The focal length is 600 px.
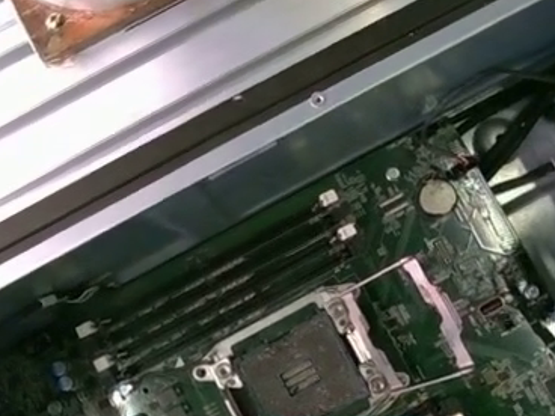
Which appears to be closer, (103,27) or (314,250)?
(314,250)

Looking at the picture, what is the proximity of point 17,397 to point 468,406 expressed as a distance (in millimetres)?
249

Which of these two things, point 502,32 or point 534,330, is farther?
point 534,330

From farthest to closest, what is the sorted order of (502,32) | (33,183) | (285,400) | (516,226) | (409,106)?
1. (33,183)
2. (516,226)
3. (285,400)
4. (409,106)
5. (502,32)

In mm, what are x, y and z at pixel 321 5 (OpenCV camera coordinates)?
(27, -123, 374)

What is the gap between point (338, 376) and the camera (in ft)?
1.042

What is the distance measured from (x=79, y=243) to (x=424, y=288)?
15.8 cm

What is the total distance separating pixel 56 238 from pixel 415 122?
21.0 centimetres

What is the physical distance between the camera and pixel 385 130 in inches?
12.11

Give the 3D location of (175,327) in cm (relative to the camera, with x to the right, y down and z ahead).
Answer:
(-5.6, 6.6, 32.9)

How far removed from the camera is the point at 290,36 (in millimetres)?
372

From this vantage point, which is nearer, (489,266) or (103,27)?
(489,266)

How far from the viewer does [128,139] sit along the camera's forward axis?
1.205ft

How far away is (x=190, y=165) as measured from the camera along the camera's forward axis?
0.190 m

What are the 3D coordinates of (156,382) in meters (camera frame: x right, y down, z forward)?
(-0.067, 0.096, 0.325)

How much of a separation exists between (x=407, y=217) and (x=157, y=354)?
0.158 meters

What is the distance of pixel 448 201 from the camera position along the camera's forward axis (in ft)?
1.074

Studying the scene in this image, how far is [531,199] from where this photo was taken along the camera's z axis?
34.5cm

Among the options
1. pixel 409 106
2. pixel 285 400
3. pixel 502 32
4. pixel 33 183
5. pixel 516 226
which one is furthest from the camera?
pixel 33 183

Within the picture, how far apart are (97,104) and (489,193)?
0.778 feet

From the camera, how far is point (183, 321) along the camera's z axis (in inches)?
12.94

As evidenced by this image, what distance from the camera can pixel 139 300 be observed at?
0.332m

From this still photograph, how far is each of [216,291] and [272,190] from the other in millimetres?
65
